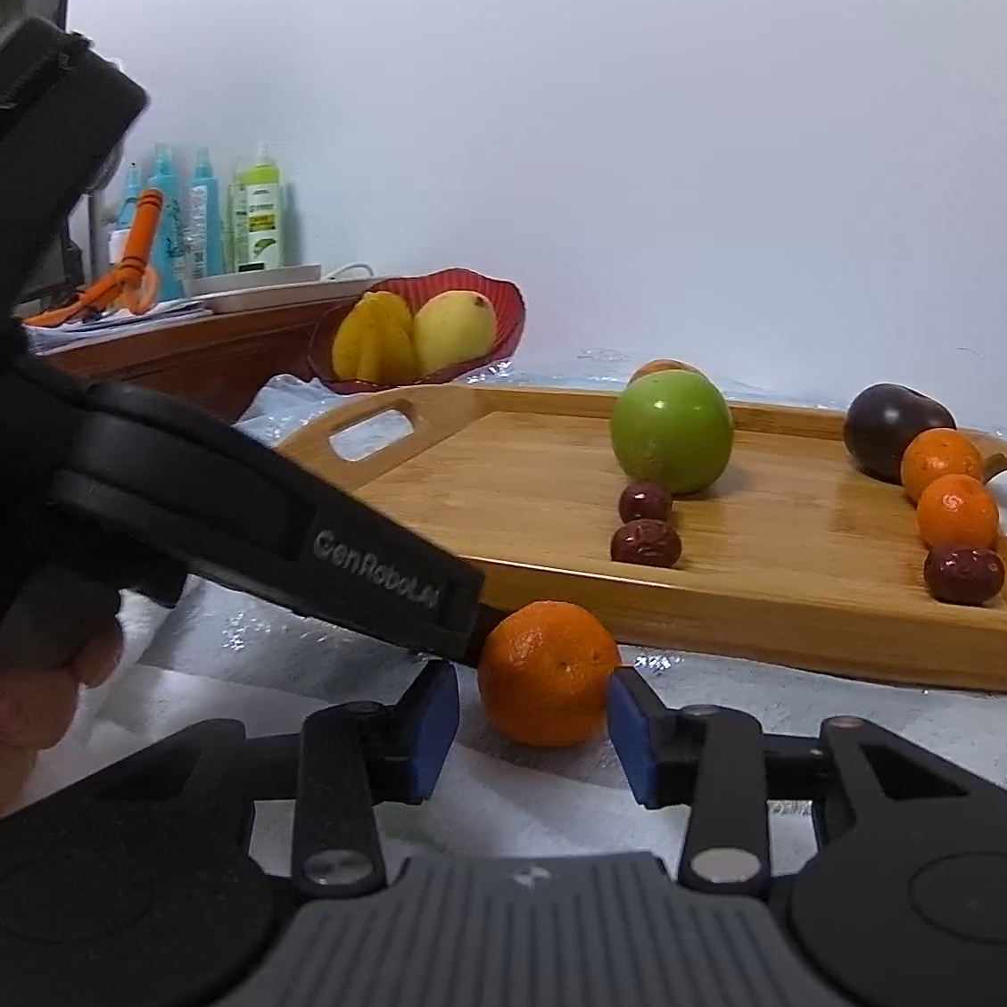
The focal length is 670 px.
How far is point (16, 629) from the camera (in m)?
0.089
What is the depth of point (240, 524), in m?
0.085
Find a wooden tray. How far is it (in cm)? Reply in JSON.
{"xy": [802, 561], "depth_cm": 24.3}
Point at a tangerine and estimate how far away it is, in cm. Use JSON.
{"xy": [544, 665], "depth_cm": 13.6}
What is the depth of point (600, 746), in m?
0.169
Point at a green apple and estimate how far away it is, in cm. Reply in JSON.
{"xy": [673, 432], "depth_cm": 28.8}
